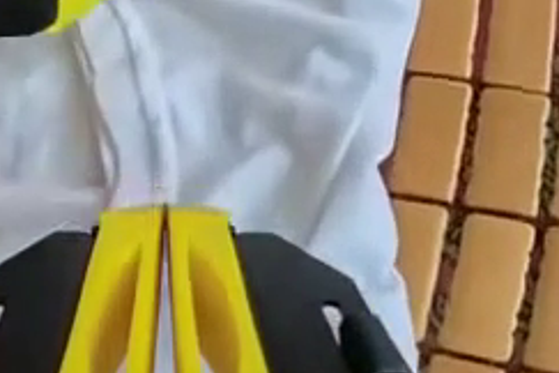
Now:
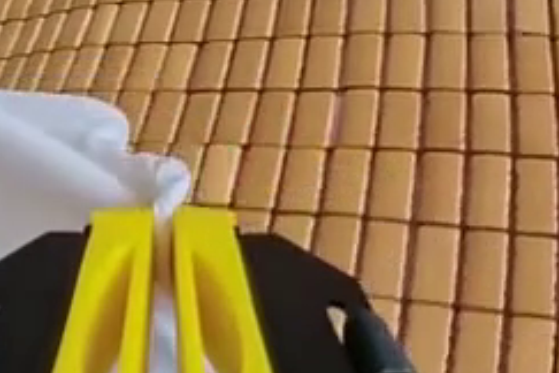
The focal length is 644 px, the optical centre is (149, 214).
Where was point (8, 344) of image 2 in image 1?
on the gripper
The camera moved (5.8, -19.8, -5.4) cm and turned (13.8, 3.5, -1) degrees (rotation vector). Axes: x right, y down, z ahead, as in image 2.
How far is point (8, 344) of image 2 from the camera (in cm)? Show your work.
In image 1: it moves with the camera, so can't triangulate
Depth by eye ≈ 8.7 cm
